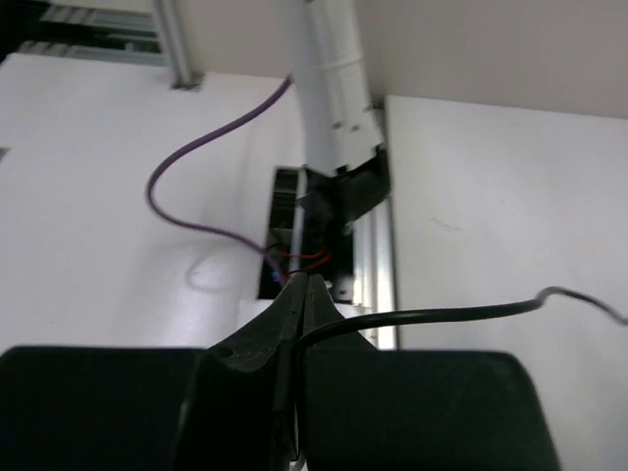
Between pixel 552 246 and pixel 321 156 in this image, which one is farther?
pixel 552 246

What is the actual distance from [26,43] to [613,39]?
3.134 ft

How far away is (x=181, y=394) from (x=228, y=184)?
52.7 cm

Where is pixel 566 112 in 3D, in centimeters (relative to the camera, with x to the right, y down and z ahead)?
(43.6, -21.5, 68.1)

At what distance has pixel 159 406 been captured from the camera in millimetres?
31

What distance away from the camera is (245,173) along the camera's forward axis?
55.2cm

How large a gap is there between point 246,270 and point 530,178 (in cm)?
45.1

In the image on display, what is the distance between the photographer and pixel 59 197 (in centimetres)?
50.6

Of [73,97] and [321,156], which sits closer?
[321,156]

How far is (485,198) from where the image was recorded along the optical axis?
56.3cm

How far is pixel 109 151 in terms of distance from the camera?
21.74 inches

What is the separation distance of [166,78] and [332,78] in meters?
0.444

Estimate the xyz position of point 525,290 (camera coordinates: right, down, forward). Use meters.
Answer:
(0.259, 0.074, 0.489)

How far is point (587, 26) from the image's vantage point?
552 millimetres

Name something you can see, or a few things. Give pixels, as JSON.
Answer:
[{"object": "black cable", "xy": [442, 314]}]

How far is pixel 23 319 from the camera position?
1.383 ft

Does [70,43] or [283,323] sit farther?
[70,43]

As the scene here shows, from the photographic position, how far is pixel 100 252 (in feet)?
1.541
